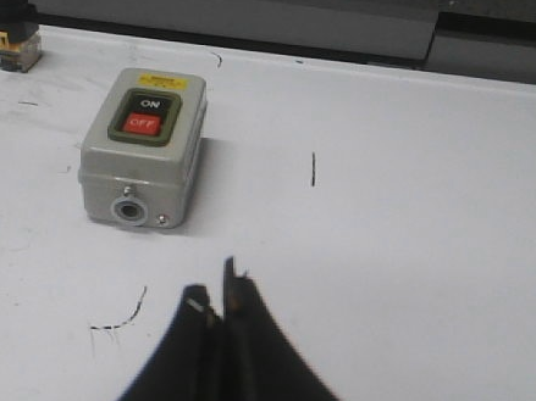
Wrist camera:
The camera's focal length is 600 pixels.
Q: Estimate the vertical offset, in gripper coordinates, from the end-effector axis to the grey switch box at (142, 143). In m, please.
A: down by 0.029
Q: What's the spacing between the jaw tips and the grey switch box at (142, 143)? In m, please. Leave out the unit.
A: 0.208
